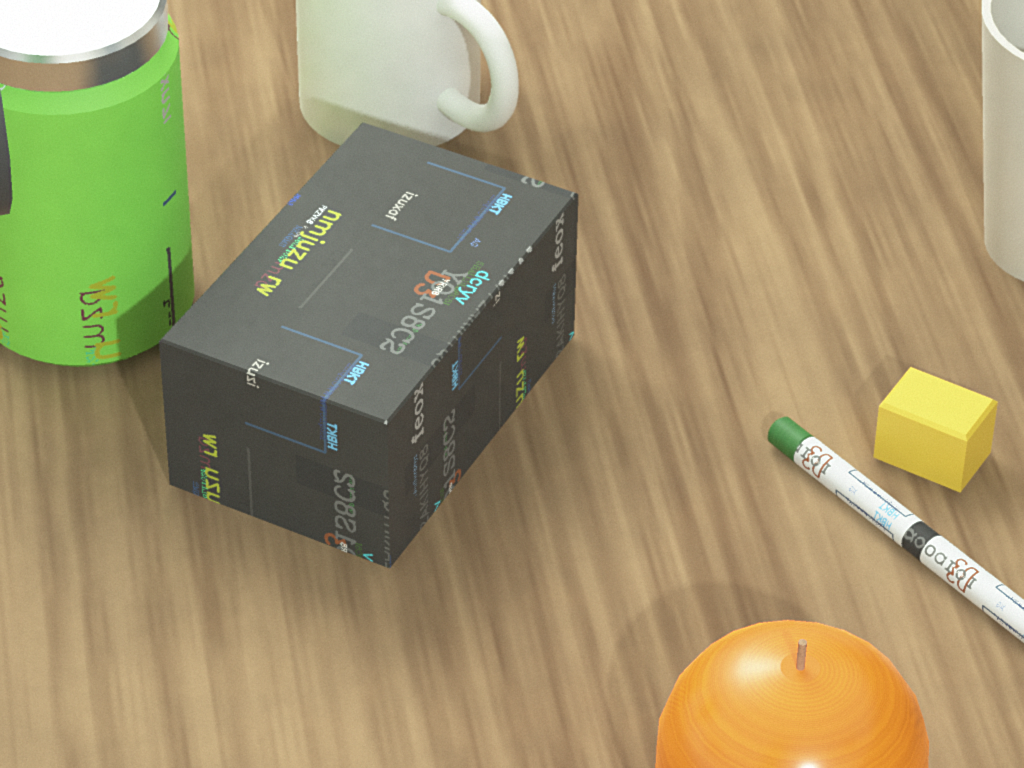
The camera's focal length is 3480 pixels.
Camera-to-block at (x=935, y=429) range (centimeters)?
113.4cm

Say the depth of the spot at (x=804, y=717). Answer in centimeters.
97.4cm

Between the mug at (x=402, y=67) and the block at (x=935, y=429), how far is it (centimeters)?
25.0cm

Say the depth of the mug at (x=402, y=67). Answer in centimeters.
125.5cm

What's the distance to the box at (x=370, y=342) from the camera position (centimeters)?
110.2cm

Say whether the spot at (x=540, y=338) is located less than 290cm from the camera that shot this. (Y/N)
Y

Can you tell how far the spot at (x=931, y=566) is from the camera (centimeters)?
111.3cm

